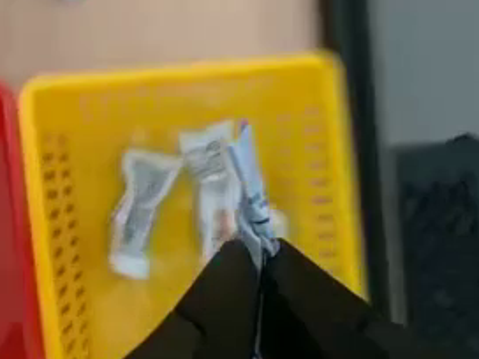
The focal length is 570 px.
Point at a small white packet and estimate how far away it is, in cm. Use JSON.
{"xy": [150, 169], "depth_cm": 24.8}
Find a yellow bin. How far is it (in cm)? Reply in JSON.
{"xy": [92, 115], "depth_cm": 23.3}
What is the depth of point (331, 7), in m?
0.253
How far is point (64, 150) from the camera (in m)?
0.237
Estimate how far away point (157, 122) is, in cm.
25.0
